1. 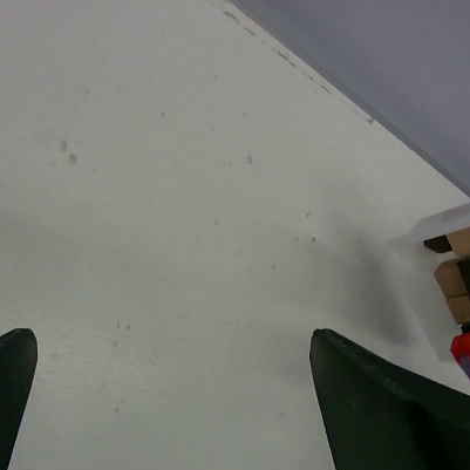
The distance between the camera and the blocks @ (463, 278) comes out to 379 millimeters.
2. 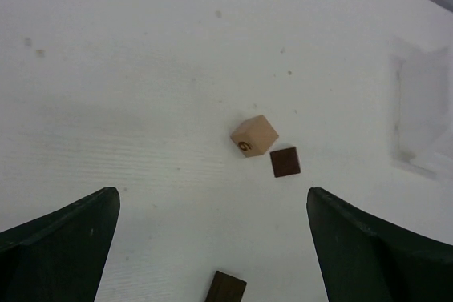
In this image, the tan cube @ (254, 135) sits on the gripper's right.
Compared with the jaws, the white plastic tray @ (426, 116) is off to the right.
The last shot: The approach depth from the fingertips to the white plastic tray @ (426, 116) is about 253 millimeters.
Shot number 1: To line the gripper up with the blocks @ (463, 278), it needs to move 235 millimeters right.
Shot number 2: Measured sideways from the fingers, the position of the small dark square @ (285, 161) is 75 millimeters right.
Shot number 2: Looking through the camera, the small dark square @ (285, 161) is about 353 millimeters away.
